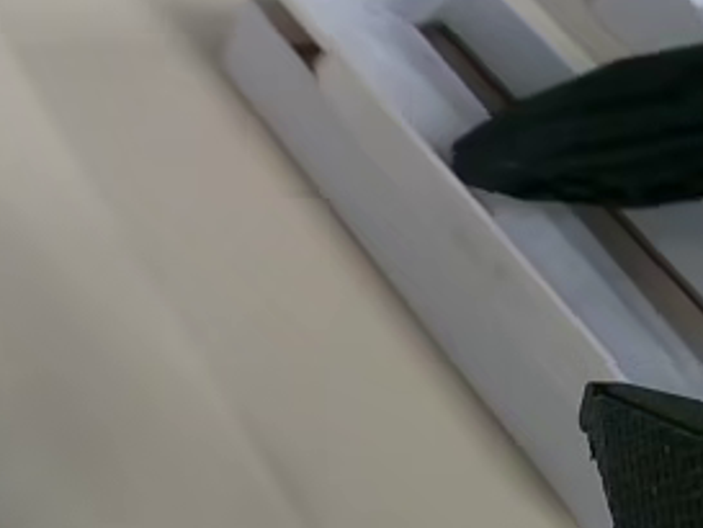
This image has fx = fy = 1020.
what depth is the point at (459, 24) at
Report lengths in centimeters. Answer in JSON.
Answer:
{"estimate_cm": 31.3}
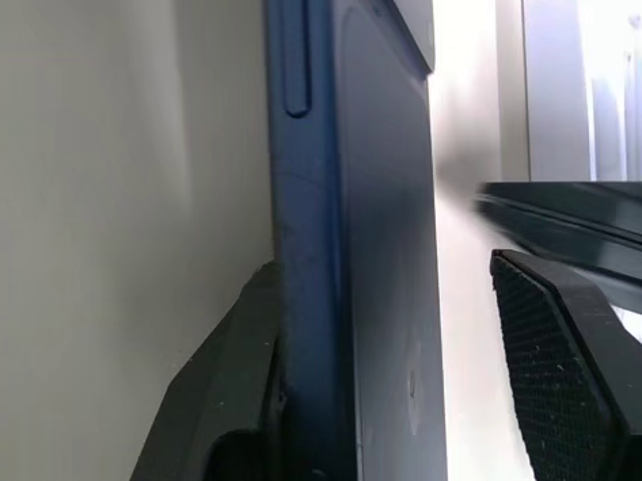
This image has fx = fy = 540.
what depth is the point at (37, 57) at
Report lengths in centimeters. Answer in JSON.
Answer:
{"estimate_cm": 7.6}
